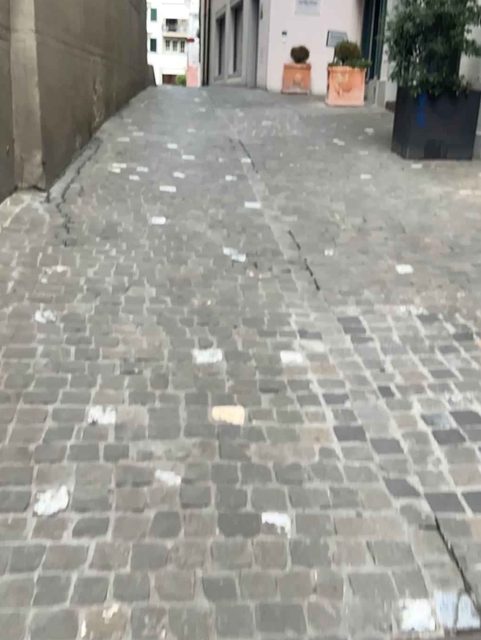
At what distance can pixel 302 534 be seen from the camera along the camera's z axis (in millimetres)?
1968

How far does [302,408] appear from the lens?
258 centimetres

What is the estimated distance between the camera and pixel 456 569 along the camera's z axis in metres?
1.90

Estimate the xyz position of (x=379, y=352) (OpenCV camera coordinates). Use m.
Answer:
(0.56, 0.13, 3.03)

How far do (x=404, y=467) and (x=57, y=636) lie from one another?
3.74 feet

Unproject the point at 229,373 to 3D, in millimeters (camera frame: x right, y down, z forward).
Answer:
(-42, 197, 2790)

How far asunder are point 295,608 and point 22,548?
677 millimetres

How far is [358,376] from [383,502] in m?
0.77

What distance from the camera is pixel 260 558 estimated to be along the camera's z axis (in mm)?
1870

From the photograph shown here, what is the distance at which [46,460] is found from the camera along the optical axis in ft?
7.17

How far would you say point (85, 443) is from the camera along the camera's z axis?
2.28m

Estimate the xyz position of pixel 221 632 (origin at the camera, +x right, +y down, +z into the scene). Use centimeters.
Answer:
(-4, 68, 164)

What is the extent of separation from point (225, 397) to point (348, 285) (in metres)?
1.33

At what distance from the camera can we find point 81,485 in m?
2.09

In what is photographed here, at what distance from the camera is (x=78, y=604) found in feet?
5.55

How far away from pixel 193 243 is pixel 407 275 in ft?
3.87

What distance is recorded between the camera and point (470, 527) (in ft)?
6.71
